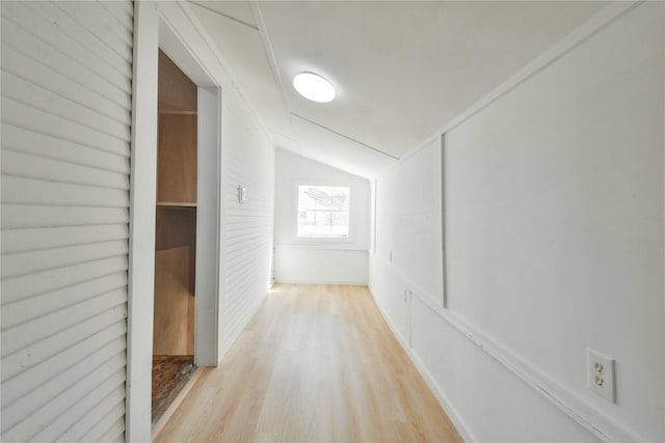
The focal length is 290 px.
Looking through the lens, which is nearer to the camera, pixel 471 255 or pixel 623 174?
pixel 623 174

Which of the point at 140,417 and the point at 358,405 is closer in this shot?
the point at 140,417

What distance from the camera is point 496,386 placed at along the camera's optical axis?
1.24 metres

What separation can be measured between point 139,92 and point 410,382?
2.30m

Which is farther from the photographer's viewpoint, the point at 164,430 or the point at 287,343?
the point at 287,343

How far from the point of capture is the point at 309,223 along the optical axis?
5.11m

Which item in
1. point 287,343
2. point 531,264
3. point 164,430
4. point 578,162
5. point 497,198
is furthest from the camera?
point 287,343

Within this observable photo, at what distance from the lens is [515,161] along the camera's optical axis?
1149 millimetres

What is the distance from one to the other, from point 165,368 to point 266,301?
6.07ft

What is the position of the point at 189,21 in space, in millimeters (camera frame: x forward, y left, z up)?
(1590, 786, 1103)

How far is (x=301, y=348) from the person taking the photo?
2564mm

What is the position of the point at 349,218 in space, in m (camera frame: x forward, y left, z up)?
(5.05, -0.30, 0.05)

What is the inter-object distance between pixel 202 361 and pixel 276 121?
2.46 metres

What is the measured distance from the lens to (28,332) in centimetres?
74

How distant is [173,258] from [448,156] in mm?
2118

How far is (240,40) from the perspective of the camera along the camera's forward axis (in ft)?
5.82

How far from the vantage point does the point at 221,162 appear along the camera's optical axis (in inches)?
84.7

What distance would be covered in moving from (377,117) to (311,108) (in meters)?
0.63

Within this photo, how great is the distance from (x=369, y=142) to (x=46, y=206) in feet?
7.67

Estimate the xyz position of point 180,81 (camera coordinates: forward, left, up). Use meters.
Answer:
(2.10, 1.11, 1.02)

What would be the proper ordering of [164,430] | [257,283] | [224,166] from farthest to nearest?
[257,283]
[224,166]
[164,430]

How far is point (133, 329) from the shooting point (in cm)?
112

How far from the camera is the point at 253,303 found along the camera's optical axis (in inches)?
129
